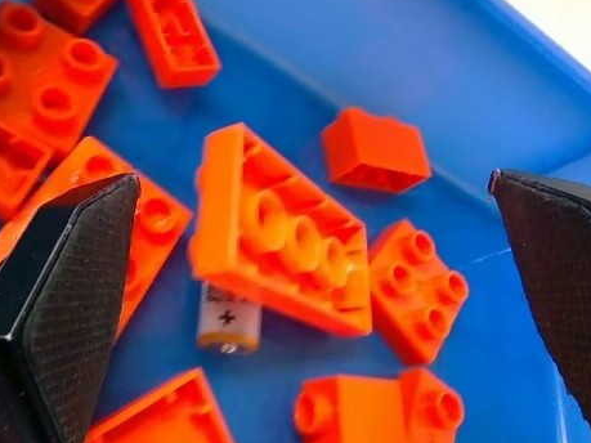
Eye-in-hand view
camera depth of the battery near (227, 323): 12 cm
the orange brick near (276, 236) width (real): 3 cm
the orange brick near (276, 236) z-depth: 12 cm
